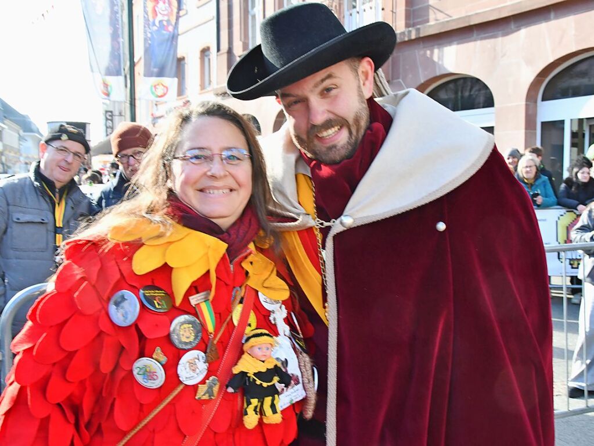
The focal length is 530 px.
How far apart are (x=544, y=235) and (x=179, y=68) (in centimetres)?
1712

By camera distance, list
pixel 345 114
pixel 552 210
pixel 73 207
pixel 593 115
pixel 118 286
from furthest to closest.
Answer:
pixel 593 115 → pixel 552 210 → pixel 73 207 → pixel 345 114 → pixel 118 286

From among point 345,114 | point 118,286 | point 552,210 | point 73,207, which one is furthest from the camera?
point 552,210

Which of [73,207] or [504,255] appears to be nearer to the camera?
[504,255]

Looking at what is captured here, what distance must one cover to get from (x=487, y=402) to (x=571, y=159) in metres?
8.53

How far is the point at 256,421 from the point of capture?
1.55 m

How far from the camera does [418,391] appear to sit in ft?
5.30

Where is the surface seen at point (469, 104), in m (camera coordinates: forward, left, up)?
(10.27, -3.35, 2.29)

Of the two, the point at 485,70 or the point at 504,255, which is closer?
the point at 504,255

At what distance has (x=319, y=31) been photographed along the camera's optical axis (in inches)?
73.5

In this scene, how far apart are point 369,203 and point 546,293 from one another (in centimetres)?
67

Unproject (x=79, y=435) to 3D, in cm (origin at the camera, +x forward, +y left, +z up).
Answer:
(147, 61, -59)

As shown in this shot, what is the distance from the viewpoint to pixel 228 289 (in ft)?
5.43

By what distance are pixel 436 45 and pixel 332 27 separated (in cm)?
880

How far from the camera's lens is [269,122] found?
45.9 feet

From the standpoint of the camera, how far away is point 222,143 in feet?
5.68

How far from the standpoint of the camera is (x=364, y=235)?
69.4 inches

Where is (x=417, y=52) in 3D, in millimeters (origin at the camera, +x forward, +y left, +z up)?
(10188, -2314, 3287)

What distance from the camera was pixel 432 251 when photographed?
1.69m

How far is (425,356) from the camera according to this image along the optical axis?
5.33ft

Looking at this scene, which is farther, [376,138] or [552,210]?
[552,210]

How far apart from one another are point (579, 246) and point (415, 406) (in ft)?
8.21

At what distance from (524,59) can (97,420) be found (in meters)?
8.89
